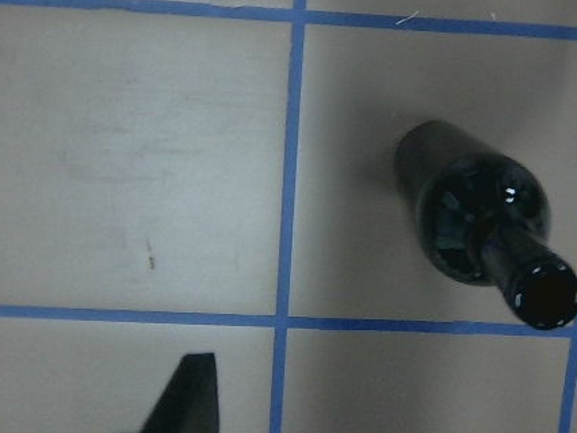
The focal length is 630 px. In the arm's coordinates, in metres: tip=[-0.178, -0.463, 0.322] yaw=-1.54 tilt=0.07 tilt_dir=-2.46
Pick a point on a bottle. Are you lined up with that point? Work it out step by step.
Bottle: pixel (477, 204)
Going straight down, the gripper lands at: (355, 149)
Error right in the picture ≈ 0.055 m
Error up in the picture ≈ 0.000 m
Picture right, in the arm's axes = (cos(yaw), sin(yaw)) = (cos(-1.54), sin(-1.54)) = (0.031, -1.000)
Picture up, in the arm's axes = (-sin(yaw), cos(yaw)) = (1.000, 0.031)
Move = error right × picture right + error up × picture up = 0.055 × (0.031, -1.000) + 0.000 × (1.000, 0.031) = (0.002, -0.055) m
Goal = tip + move = (-0.178, -0.463) + (0.002, -0.055) = (-0.176, -0.518) m
Length of the move = √(0.002² + (-0.055)²) = 0.055 m
Lined up (within 0.02 m)? 0.055 ≥ 0.02, so no
